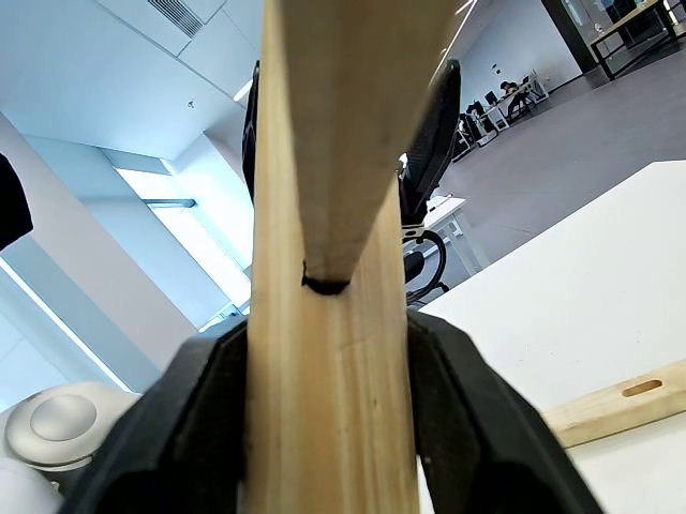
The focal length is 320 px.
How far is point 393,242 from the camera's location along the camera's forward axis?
0.084m

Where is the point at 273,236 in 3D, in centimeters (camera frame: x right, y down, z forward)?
(-1.6, -1.3, 8.1)

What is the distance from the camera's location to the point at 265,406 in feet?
0.238

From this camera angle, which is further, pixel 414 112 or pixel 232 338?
pixel 232 338

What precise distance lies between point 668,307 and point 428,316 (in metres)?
0.413

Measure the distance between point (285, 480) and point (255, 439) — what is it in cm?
1.1

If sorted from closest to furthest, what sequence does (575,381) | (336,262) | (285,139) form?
(336,262) < (285,139) < (575,381)

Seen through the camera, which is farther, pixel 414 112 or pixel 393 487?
pixel 393 487

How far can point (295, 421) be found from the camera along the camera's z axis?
0.070m

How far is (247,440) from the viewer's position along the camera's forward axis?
0.240 feet

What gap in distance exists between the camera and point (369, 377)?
0.074 metres

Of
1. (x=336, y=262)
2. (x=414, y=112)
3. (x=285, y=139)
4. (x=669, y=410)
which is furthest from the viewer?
(x=669, y=410)

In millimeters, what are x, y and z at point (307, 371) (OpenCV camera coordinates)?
(-7, 19, 72)

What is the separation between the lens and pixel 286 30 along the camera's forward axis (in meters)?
0.035

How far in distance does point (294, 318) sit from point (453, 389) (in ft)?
0.120

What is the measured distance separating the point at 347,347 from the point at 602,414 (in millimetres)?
308

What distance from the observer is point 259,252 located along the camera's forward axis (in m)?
0.082

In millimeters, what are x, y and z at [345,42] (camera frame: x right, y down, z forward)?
(1, -26, 35)

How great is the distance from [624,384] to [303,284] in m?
0.345

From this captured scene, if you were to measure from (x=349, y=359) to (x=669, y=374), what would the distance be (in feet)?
1.097

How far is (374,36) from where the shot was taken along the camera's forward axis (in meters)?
0.035

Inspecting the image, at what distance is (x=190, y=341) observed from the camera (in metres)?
0.074
